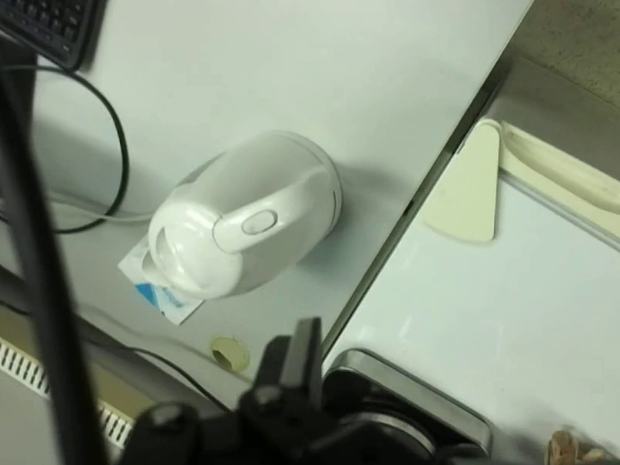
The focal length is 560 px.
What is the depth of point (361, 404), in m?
0.610
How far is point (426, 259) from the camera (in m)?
0.598
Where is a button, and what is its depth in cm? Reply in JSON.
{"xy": [263, 220], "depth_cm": 60.1}
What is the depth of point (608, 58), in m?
1.300
